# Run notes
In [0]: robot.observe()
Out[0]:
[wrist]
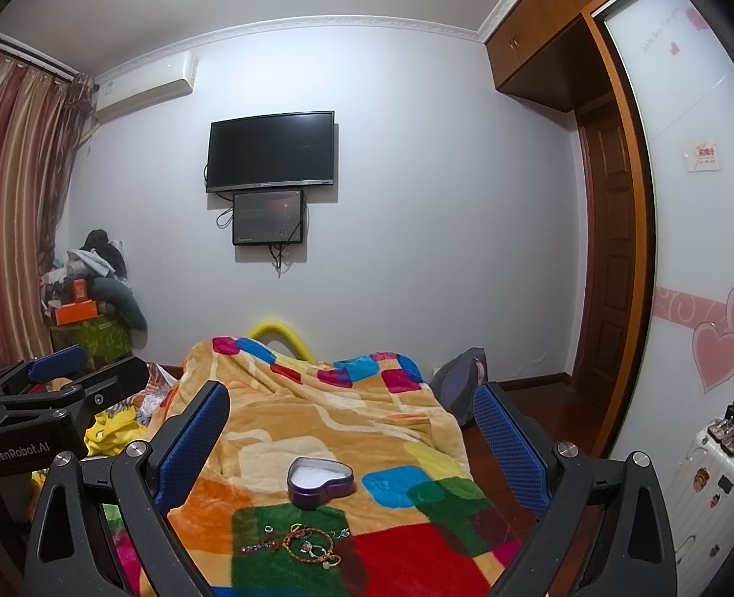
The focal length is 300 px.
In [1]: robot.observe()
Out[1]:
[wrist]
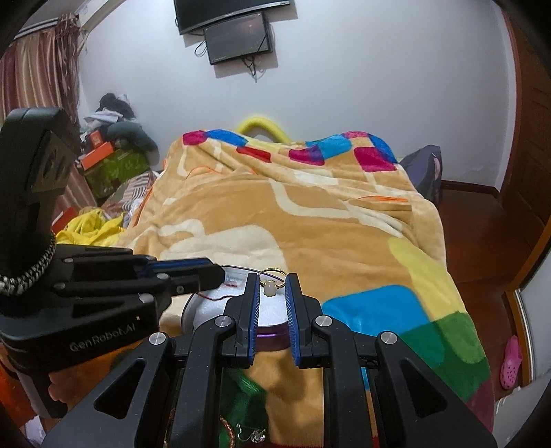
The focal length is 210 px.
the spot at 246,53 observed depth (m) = 0.93
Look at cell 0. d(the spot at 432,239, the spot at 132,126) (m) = 2.18
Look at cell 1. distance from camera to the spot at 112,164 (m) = 1.24
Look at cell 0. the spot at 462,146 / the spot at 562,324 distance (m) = 1.39
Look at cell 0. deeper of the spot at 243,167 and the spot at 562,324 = spot at 562,324
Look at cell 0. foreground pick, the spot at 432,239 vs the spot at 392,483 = spot at 392,483
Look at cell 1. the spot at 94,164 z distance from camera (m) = 1.14
